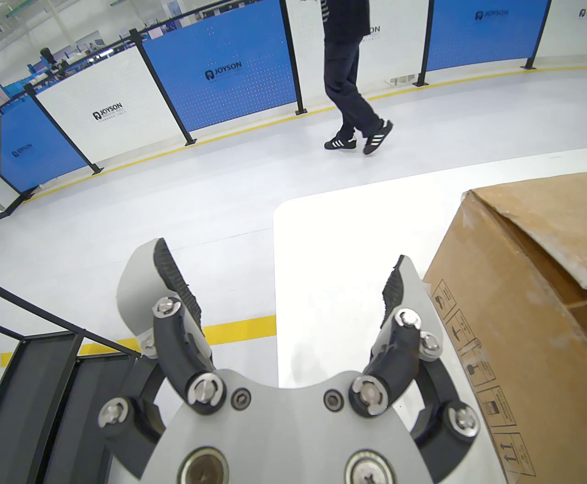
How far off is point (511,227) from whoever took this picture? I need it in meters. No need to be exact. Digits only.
0.16
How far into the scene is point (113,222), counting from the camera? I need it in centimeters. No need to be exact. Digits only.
184
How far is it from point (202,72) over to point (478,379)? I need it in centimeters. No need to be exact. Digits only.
285
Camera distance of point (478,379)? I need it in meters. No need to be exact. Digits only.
0.21
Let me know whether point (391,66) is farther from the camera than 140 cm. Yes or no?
yes
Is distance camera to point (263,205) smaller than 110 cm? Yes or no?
no
